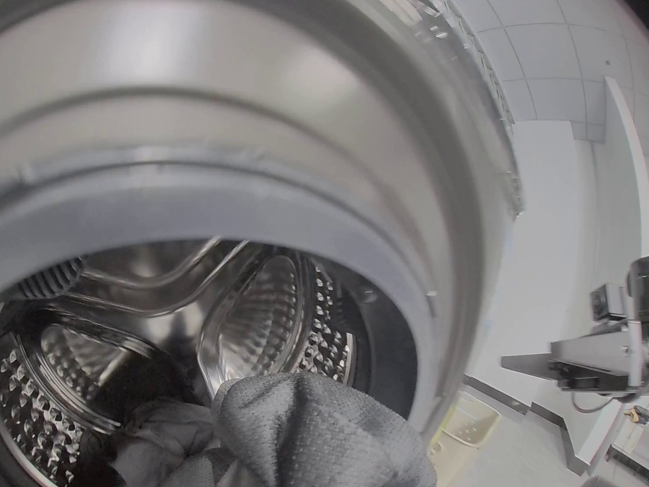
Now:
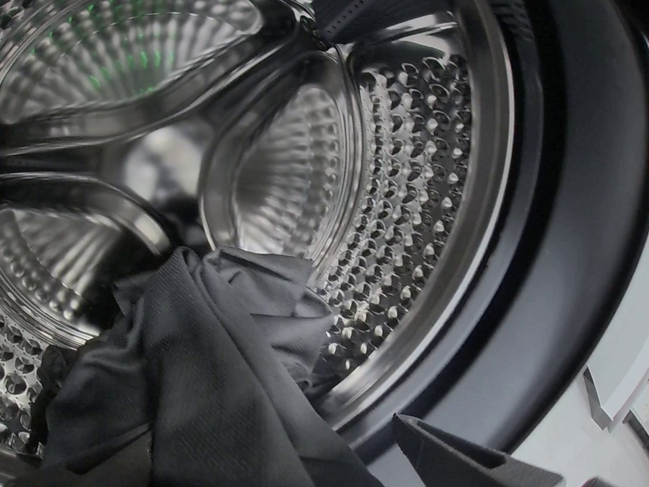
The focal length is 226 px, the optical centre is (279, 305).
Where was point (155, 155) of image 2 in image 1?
[170, 322]
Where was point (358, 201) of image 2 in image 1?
[305, 338]
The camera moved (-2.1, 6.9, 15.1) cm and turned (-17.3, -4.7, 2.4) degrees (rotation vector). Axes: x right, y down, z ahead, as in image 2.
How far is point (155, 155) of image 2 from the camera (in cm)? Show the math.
Match in image 1: (170, 322)
Lens distortion: too large to triangulate
Depth by eye ≈ 16.3 cm
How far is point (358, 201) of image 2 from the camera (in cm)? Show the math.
Match in image 1: (305, 338)
Lens distortion: too large to triangulate
Depth by eye ≈ 28.1 cm
